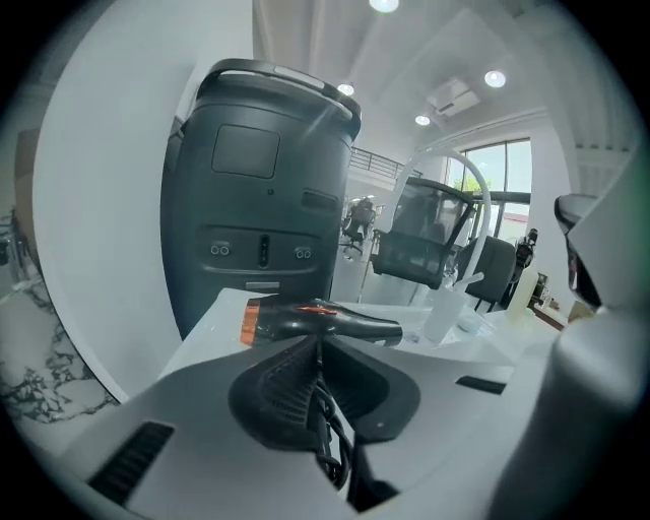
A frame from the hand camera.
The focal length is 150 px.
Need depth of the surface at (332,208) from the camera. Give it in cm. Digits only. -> 46.9
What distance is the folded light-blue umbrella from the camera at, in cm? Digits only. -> Can't see any folded light-blue umbrella
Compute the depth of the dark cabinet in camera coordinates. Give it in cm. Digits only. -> 34.8
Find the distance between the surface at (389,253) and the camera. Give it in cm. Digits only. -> 92.7
